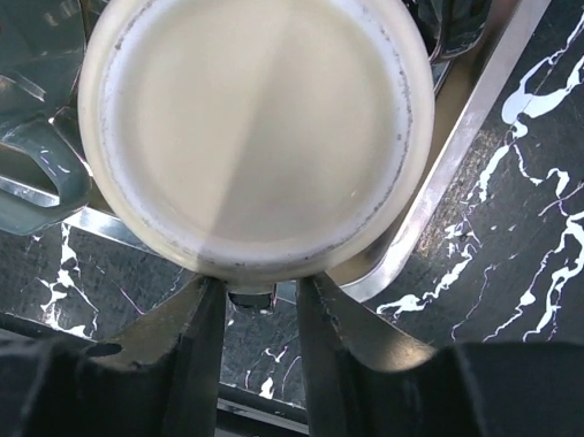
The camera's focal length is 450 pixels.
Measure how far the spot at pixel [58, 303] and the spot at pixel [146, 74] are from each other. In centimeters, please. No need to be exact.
The real-world distance between the spot at pixel [58, 303] and the spot at pixel [146, 74] is approximately 16 centimeters.
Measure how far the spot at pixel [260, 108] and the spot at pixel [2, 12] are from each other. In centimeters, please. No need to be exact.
The real-world distance between the spot at pixel [260, 108] and the spot at pixel [2, 12] is approximately 9 centimeters.
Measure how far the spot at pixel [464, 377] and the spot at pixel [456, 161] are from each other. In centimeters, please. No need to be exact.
The real-world distance between the spot at pixel [464, 377] and the spot at pixel [456, 161] is approximately 16 centimeters.
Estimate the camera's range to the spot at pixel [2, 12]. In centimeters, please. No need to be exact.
The spot at pixel [2, 12] appears at a camera distance of 12 centimeters.
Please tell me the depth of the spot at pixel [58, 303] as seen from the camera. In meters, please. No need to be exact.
The spot at pixel [58, 303] lies at roughly 0.21 meters from the camera.
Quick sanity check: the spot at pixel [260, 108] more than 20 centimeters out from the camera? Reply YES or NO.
NO
